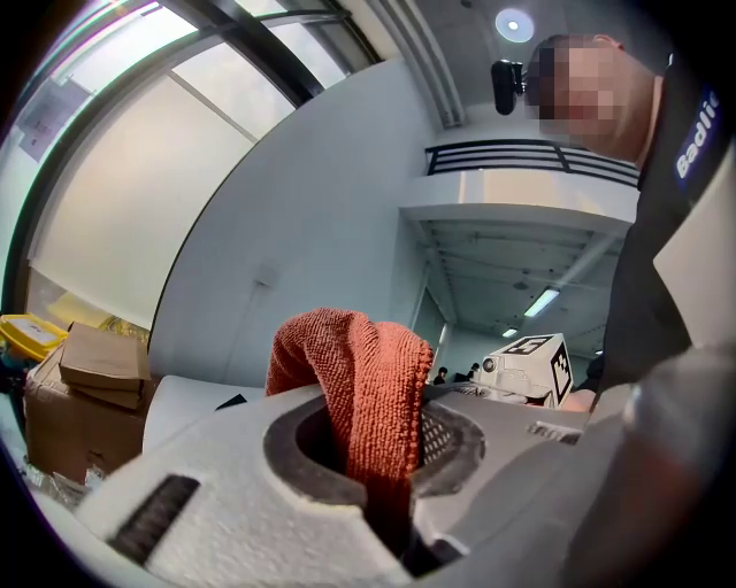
<question>how about the point at 270,190, is it farther than 0.4 m from the camera</question>
<answer>yes</answer>
<question>what depth is the point at 405,217 at
Measure in m.</question>
<answer>1.58</answer>
<question>How far away does the point at 424,295 sit from the point where this was shot, in m?</question>
<answer>3.00</answer>
<question>What distance is there between the point at 319,242 and the point at 393,196, in m?</question>
<answer>0.90</answer>
<question>Along the viewing direction, how far away is the point at 319,242, in m?</question>
<answer>0.92</answer>
